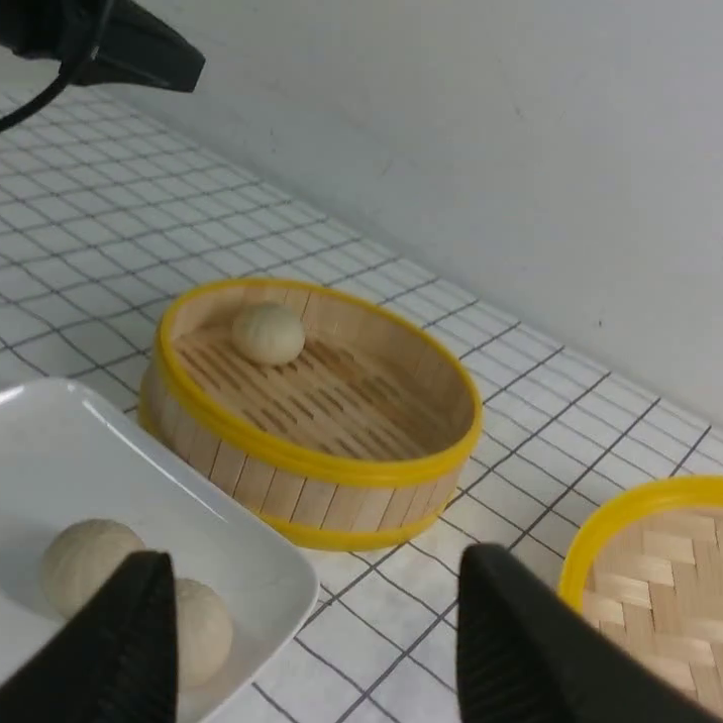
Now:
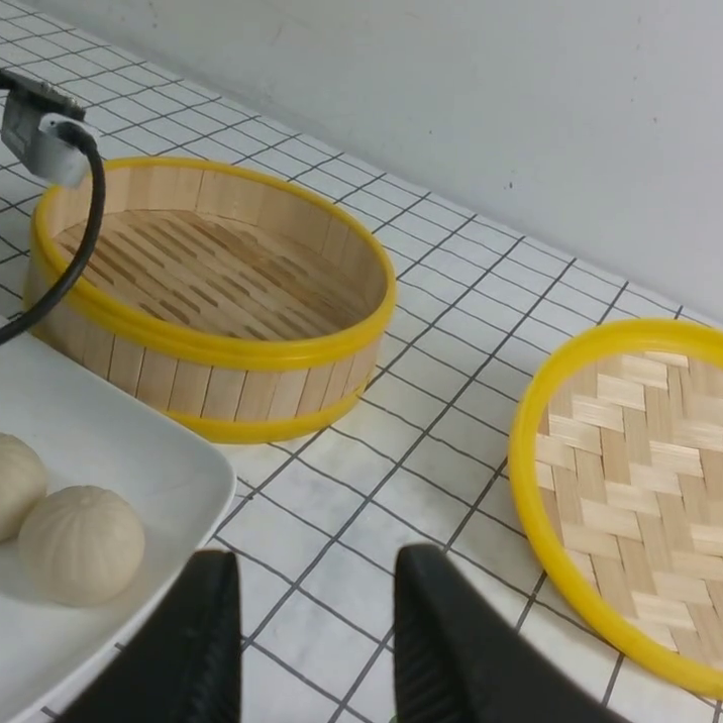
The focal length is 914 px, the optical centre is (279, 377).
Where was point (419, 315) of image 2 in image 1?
[501, 441]
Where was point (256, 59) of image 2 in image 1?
[365, 186]
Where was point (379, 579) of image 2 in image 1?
[445, 697]
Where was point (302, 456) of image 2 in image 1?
[380, 569]
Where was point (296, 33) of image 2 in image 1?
[404, 166]
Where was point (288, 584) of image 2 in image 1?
[359, 692]
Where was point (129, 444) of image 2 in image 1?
[224, 542]
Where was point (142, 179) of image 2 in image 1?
[255, 296]
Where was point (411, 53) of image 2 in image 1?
[511, 193]
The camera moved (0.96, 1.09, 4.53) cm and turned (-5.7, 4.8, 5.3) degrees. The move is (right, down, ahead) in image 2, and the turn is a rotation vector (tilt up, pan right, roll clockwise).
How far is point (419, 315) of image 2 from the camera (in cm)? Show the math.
Match in image 1: (501, 441)
Lens distortion: small
Without the rotation = (501, 441) rotated by (5.7, -4.8, -5.3) degrees = (422, 333)
Parallax in y = 333 - 315 = 18 px
Pixels from centre = 333 - 377 = -44 px
Depth = (focal length * move down - pixels from centre * move ahead) / parallax = (914 * 1.09 - (-44) * 4.53) / 18 = (996.26 - (-199.32)) / 18 = 1195.58 / 18 = 66.4 cm
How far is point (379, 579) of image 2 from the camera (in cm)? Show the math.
Match in image 1: (445, 697)
Lens distortion: small
Without the rotation = (445, 697) rotated by (5.7, -4.8, -5.3) degrees = (387, 582)
Parallax in x = 387 - 379 = 8 px, too small to triangulate
Depth by eye ≈ 44.5 cm
